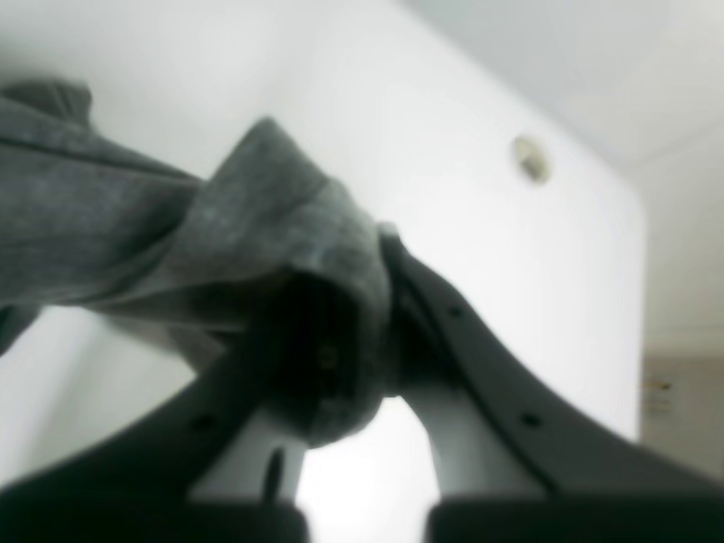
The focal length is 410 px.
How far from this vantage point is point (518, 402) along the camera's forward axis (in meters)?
0.061

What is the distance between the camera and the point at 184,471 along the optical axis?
0.051 metres

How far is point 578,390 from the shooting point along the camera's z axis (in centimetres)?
46.8

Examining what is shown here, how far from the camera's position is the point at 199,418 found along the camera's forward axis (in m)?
0.061

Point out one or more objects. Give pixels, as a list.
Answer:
- cloth [40, 197]

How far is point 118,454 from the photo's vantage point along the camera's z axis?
0.053m

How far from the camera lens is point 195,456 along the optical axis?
0.053 meters

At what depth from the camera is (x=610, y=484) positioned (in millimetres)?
47

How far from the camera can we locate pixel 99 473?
50 mm
